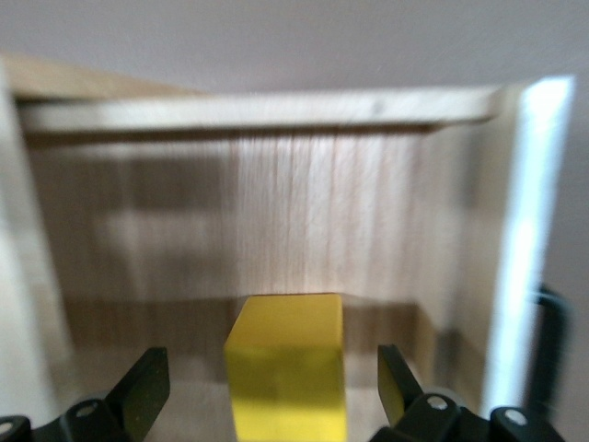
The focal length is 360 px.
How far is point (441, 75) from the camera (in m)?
0.258
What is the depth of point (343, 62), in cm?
26.5
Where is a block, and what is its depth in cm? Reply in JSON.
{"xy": [288, 368], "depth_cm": 15.2}
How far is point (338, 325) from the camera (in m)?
0.162
